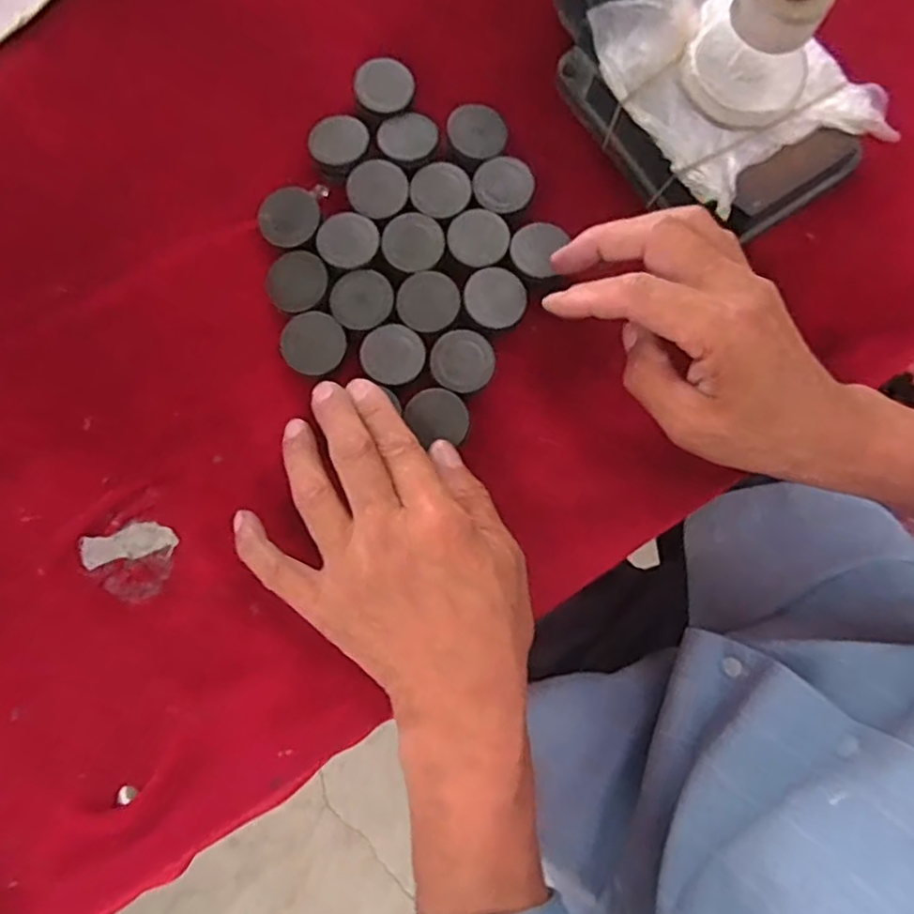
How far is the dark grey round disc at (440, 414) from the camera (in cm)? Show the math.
Endpoints: (402, 416), (469, 416)
Actual span ≈ 3.4 cm
Apparent span = 469 − 402 = 67 px
Focal length ≈ 670 px
Depth = focal length × actual span ÷ apparent span = 670 × 3.4 ÷ 67 = 34.0 cm
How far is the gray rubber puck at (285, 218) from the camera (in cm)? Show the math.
Endpoints: (257, 218), (321, 218)
Actual span ≈ 3.4 cm
Apparent span = 321 − 257 = 64 px
Depth = focal length × actual span ÷ apparent span = 670 × 3.4 ÷ 64 = 35.6 cm
